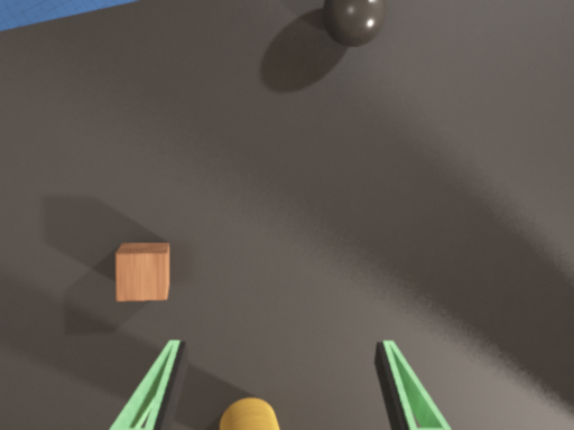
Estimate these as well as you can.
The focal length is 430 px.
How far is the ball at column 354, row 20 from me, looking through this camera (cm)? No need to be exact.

About 19 cm.

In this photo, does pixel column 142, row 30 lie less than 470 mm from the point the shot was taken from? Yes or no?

Yes.

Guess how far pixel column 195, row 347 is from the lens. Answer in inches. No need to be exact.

About 9 in.

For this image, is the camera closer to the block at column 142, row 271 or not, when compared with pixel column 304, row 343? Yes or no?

Yes.

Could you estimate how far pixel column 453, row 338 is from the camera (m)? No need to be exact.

About 0.26 m.

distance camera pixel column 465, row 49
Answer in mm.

About 232 mm.

